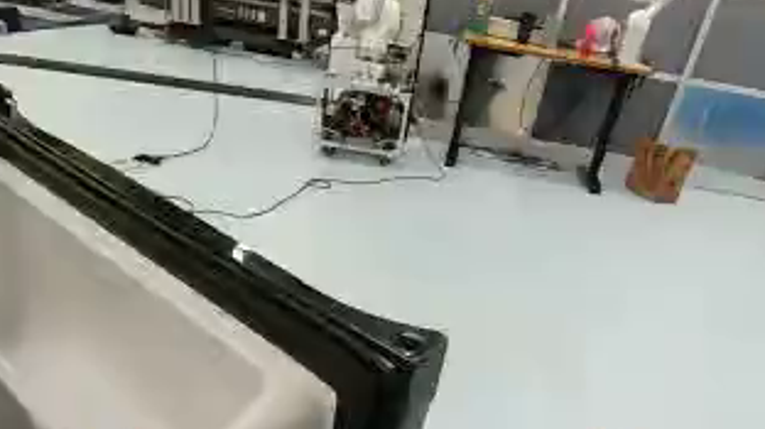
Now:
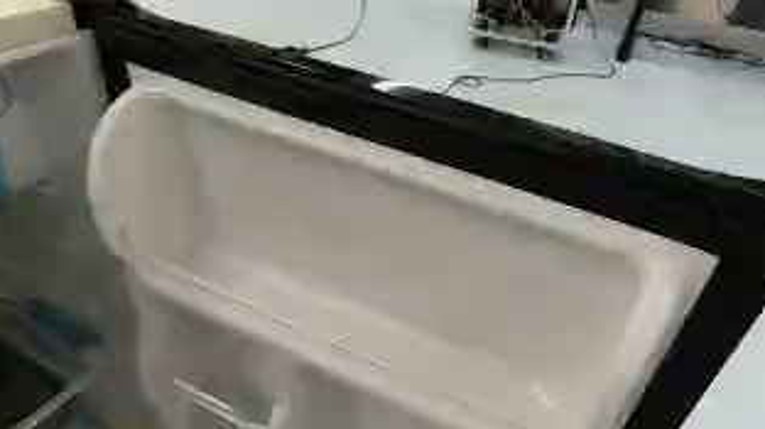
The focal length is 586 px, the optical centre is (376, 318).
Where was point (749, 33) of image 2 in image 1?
[545, 143]
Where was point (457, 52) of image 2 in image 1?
[305, 159]
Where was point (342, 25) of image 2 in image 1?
[196, 135]
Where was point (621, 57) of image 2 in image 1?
[449, 163]
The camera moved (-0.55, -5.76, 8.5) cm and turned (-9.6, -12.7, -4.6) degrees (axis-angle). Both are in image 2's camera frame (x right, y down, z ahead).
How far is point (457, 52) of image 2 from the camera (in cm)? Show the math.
In image 1: (305, 159)
Lens distortion: small
Without the rotation = (305, 159) rotated by (9.6, 12.7, 4.6) degrees = (453, 47)
Shift in y = 47 - 52 = -5 px, too small to triangulate
Depth by eye ~ 310.1 cm
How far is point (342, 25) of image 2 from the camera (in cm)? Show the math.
In image 1: (196, 135)
Lens distortion: small
Without the rotation = (196, 135) rotated by (9.6, 12.7, 4.6) degrees = (343, 21)
Shift in y = 21 - 25 = -4 px, too small to triangulate
Depth by eye ~ 329.0 cm
